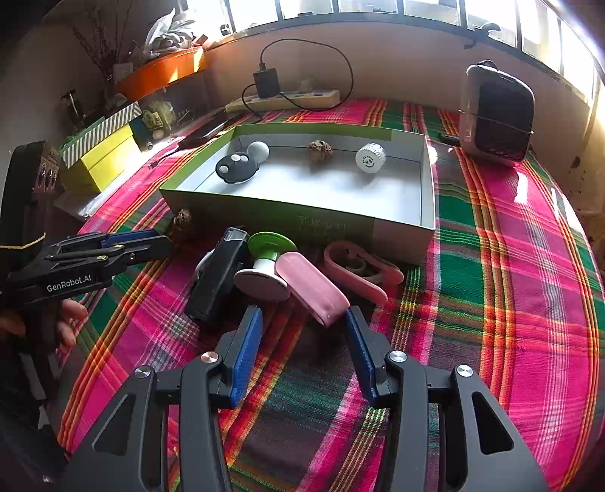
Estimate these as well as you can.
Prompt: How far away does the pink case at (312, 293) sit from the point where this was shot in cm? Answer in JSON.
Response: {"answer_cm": 11.9}

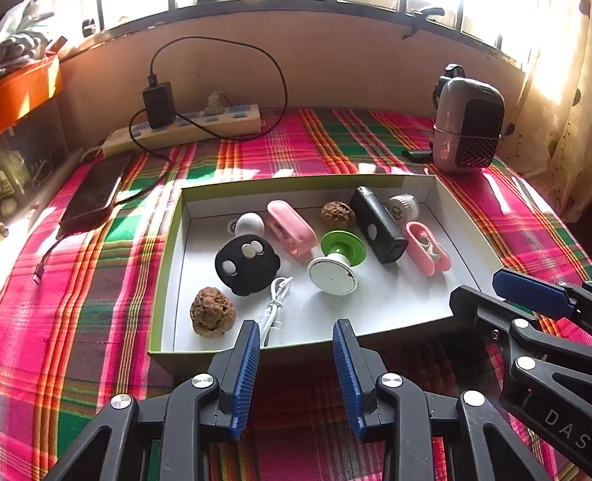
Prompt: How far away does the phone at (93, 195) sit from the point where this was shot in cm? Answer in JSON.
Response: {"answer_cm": 26.0}

